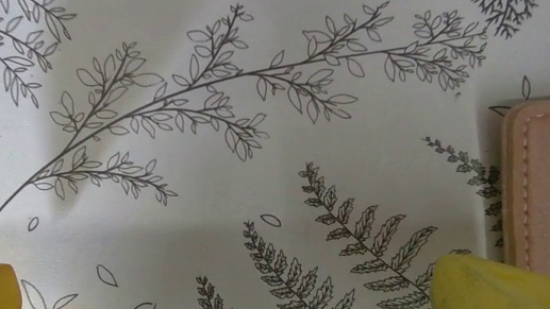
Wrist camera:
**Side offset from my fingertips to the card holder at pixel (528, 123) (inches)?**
2.7 in to the right.

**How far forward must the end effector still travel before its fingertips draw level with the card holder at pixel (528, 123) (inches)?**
Approx. 0.6 in.

